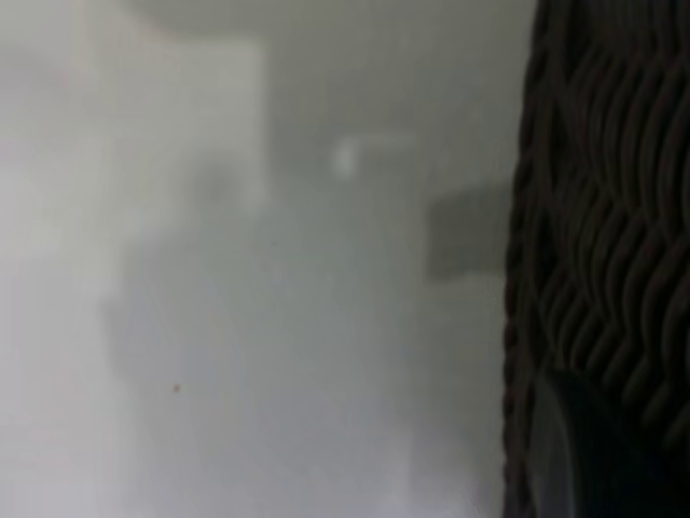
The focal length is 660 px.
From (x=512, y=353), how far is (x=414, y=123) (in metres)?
0.07

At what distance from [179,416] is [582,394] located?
11.4 centimetres

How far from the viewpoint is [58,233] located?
0.537 ft

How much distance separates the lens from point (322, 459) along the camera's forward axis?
0.20m

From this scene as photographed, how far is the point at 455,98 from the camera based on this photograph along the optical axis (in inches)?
6.52

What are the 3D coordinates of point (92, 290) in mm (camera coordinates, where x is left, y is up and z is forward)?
(66, -6, 170)

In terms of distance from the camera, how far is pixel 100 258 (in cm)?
16.8

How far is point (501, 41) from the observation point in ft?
0.53

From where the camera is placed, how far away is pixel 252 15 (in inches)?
6.06

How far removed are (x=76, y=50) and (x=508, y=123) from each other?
0.343ft

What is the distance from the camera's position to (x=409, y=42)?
160 mm

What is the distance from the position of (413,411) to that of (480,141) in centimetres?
7.9

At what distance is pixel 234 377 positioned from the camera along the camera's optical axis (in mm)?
182

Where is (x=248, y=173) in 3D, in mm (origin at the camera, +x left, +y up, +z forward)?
(26, 24, 166)

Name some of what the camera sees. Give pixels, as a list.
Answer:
- dark woven wall (605, 237)
